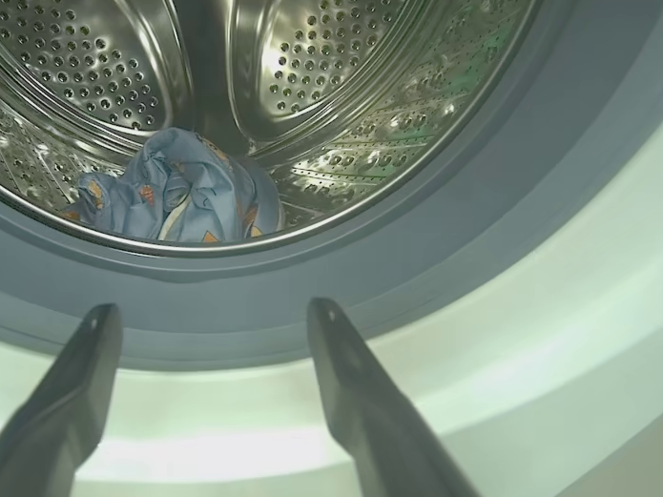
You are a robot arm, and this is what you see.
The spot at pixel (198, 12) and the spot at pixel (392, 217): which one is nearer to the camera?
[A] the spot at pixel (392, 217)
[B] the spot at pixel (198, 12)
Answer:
A
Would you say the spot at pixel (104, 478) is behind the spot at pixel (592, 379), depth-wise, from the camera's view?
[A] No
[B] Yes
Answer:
A
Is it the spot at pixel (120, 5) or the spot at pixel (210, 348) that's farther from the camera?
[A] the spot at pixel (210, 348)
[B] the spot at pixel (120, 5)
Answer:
B
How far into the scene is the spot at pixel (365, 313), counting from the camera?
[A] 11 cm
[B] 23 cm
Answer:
B
